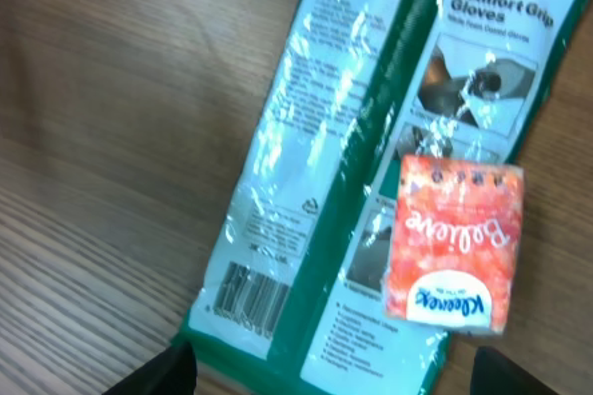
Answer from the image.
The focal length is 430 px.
Does the end effector need a leftward or rightward shift to align with the red packet at (460, 207)?
Right

depth from camera for the red packet at (460, 207)
[centimeters]
~18.6 centimetres

